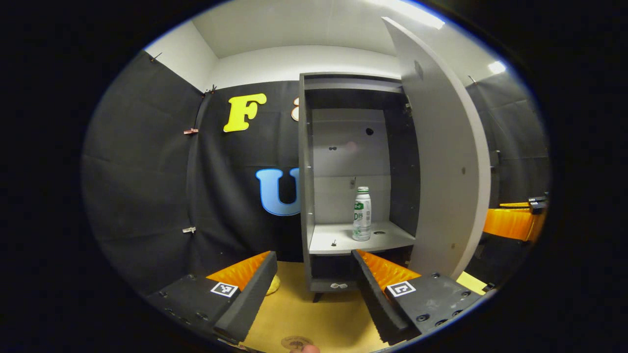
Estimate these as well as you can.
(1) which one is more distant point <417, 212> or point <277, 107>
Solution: point <277, 107>
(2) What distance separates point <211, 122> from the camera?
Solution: 83.4 cm
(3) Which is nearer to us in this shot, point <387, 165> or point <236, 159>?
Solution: point <387, 165>
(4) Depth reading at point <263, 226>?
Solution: 85.8 cm
